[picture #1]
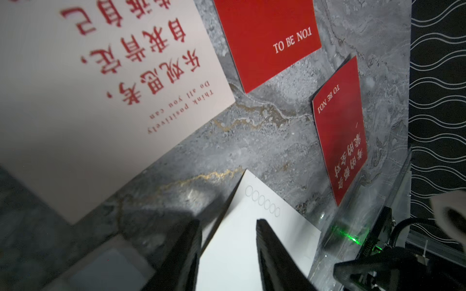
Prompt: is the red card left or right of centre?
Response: right

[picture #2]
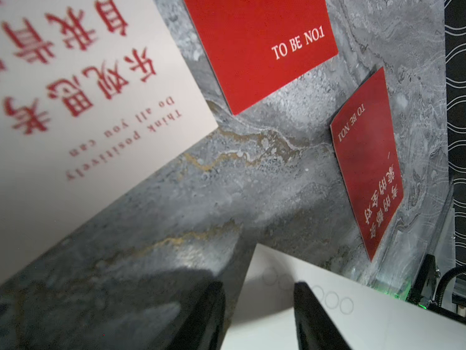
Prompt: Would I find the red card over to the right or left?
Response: right

